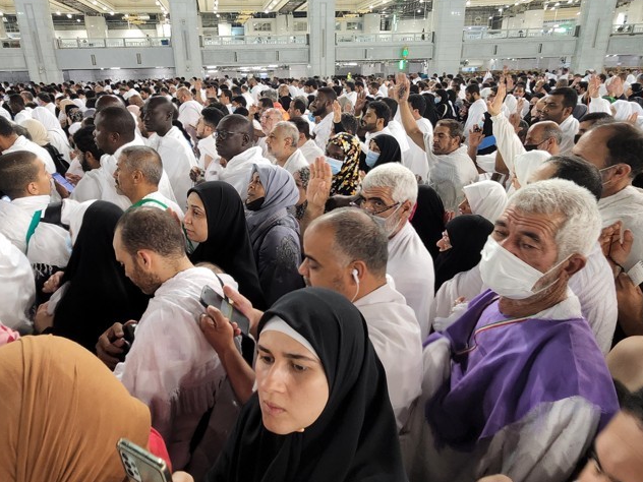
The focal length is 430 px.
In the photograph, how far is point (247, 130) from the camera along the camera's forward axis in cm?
408

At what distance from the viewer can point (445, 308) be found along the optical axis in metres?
2.63

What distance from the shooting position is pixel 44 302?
2.55 m

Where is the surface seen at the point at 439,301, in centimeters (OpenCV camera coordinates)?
(68, 36, 268)

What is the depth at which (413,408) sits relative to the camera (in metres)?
1.93

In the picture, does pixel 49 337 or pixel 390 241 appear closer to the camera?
pixel 49 337

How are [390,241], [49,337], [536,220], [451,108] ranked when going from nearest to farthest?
[49,337], [536,220], [390,241], [451,108]

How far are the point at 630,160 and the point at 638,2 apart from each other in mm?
33265

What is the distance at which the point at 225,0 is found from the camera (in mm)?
21848

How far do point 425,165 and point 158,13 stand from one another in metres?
25.5

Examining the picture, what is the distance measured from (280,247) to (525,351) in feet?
5.79

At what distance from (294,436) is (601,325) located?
1.51 meters

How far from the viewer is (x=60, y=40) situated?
54.8ft

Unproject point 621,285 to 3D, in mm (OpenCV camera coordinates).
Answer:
(1478, 216, 2348)

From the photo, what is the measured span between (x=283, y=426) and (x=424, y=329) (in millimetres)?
1496

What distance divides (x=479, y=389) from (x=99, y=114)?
373 cm

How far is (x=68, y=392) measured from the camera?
97 centimetres

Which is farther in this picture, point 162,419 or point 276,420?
point 162,419

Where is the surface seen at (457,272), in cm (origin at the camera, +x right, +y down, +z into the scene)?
(81, 19, 277)

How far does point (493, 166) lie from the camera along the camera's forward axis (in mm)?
5029

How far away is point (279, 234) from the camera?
302cm

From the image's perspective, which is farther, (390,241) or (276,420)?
(390,241)

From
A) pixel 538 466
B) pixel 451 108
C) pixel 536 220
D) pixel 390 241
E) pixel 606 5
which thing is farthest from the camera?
pixel 606 5
